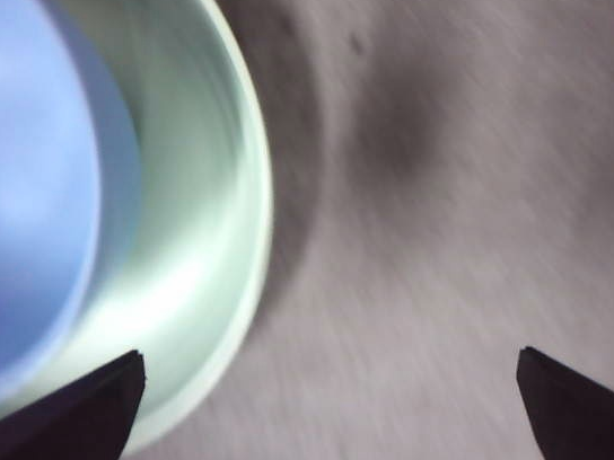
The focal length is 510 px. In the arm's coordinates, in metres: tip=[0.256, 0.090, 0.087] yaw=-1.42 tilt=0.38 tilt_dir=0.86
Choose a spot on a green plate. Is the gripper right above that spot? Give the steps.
Green plate: pixel (180, 303)
Going straight down, the gripper lands at: (377, 309)
Gap right in the picture ≈ -0.077 m
Gap up in the picture ≈ -0.001 m
Picture right, in the arm's axes = (cos(yaw), sin(yaw)) = (cos(-1.42), sin(-1.42)) = (0.150, -0.989)
Picture up, in the arm's axes = (-sin(yaw), cos(yaw)) = (0.989, 0.150)
Move = gap right × picture right + gap up × picture up = -0.077 × (0.150, -0.989) + (-0.001) × (0.989, 0.150) = (-0.013, 0.076) m
Goal = tip + move = (0.256, 0.090) + (-0.013, 0.076) = (0.243, 0.166) m
Length of the move = √((-0.013)² + 0.076²) = 0.077 m
Lined up (within 0.02 m)? 0.077 ≥ 0.02, so no
